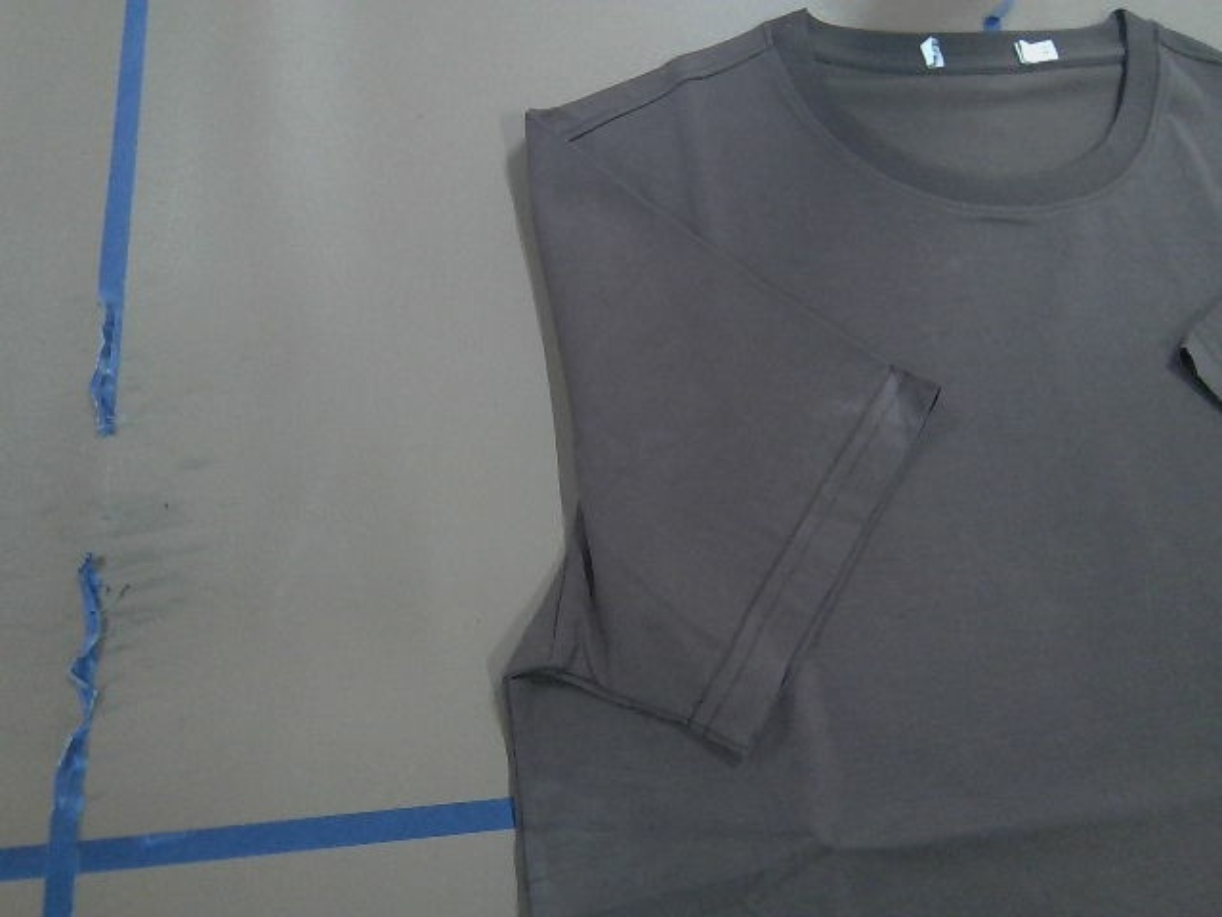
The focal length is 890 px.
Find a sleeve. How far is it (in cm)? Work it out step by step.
Pixel: (745, 438)
Edges: (515, 675), (731, 260)
Size in pixels = √((731 − 515)² + (675 − 260)²) = 468 px
Physical size ≈ 19.3 cm
Depth = focal length × physical size ÷ size in pixels = 890 × 19.3 ÷ 468 = 36.7 cm
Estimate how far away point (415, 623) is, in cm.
31.7
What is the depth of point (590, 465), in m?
0.343
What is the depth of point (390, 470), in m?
0.333
